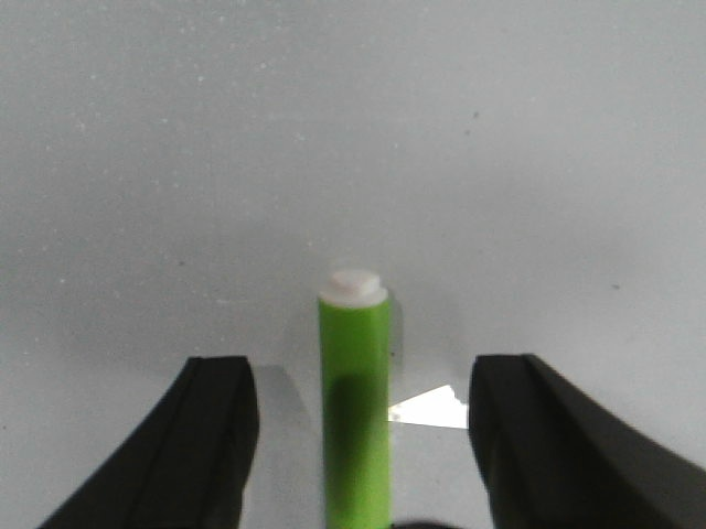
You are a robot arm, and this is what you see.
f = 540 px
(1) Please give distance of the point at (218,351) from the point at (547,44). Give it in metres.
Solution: That's roughly 0.099 metres.
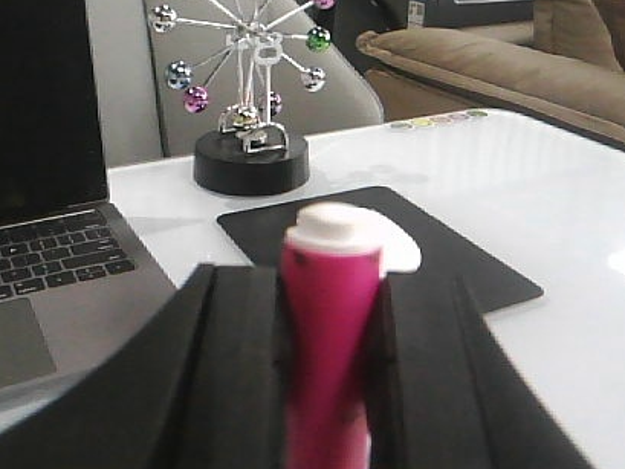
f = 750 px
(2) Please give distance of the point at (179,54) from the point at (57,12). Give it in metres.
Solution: That's roughly 0.305 metres.
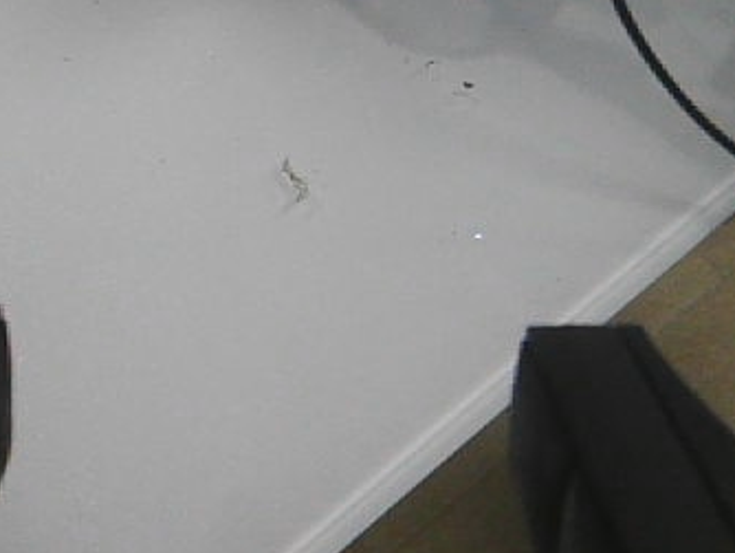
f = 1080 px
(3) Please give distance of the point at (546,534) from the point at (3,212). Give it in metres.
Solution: That's roughly 0.284 metres.
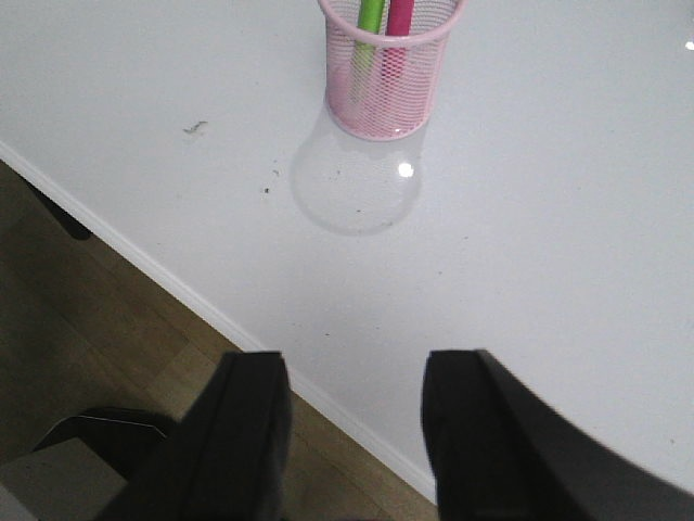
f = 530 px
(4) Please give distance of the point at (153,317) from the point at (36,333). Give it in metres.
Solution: That's roughly 0.234 metres.
